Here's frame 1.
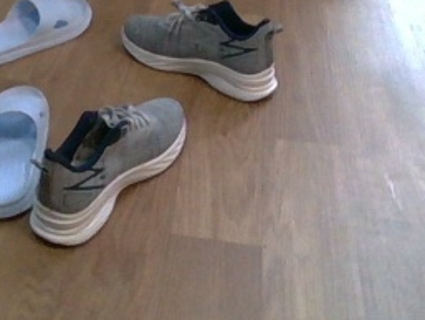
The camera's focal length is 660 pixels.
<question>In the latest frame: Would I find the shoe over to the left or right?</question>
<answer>left</answer>
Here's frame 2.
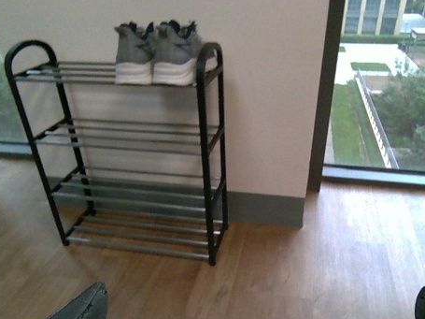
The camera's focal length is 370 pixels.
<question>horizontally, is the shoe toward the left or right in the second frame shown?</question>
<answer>left</answer>
